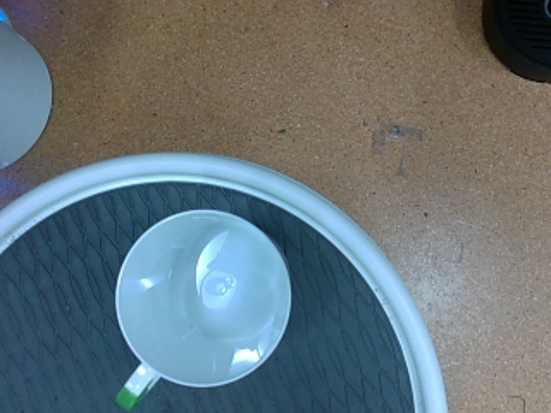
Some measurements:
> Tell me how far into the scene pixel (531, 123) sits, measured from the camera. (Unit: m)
Around 0.478m
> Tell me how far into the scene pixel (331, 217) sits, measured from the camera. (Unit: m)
Around 0.291m
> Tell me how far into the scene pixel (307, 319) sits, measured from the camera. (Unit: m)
Around 0.296m
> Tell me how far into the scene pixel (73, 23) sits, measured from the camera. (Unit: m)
Around 0.502m
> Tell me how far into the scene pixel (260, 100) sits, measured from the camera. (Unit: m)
Around 0.488m
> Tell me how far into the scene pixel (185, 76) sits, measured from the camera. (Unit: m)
Around 0.493m
